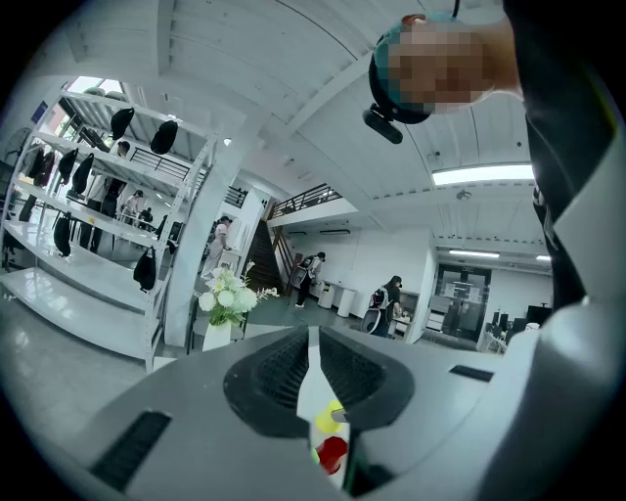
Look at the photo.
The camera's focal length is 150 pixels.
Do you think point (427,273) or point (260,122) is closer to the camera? Point (260,122).
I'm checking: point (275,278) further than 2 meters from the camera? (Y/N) Y.
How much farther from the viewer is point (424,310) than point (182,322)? 1.91 meters.
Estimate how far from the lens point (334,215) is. 3.44 meters.
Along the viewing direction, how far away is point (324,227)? 4.63 meters.
